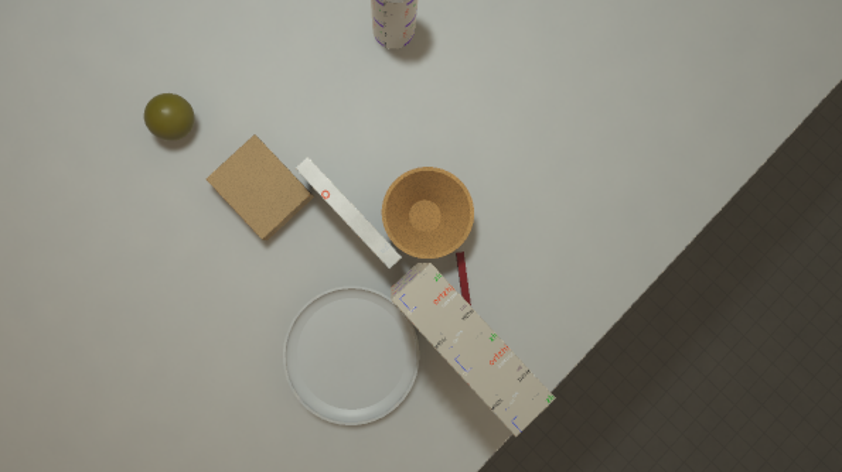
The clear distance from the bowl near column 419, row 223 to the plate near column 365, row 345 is 0.067 m.
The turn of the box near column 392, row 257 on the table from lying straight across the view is 47 degrees.
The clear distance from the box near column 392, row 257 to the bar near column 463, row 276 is 0.067 m.
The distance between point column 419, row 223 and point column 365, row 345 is 0.159 m.
